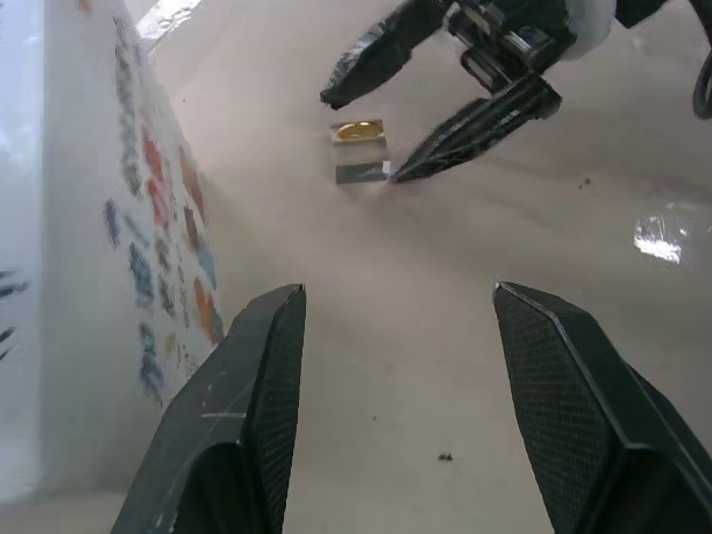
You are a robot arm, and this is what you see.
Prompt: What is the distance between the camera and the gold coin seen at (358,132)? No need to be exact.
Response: 27 centimeters

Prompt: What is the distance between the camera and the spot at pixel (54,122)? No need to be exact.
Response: 10 centimeters

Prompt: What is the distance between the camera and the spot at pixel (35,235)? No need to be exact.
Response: 8 centimeters

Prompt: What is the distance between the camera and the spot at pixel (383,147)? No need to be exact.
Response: 27 centimeters

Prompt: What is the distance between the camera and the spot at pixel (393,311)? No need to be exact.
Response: 23 centimeters

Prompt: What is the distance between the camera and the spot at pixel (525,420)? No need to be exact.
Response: 9 centimeters

